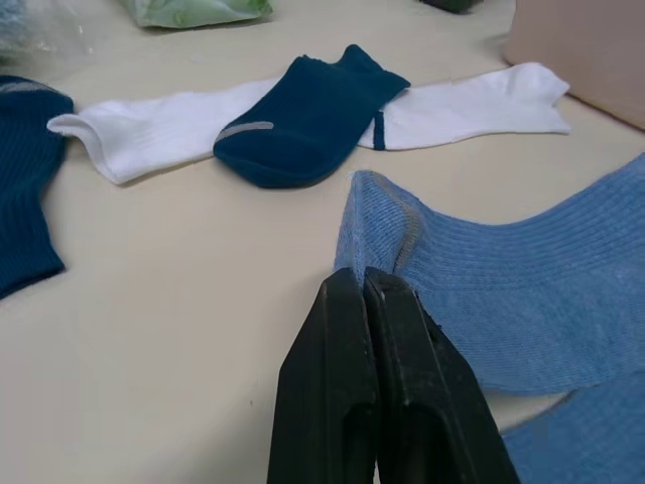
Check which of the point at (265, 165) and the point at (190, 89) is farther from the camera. The point at (190, 89), it's more distant.
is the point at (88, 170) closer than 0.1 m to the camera No
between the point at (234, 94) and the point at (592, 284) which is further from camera The more distant is the point at (234, 94).
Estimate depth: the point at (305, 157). Around 0.252 m.
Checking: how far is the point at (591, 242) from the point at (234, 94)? ~0.253 m
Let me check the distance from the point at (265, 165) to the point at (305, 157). Looks like 0.028 m.
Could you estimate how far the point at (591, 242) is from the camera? Approximately 0.174 m.
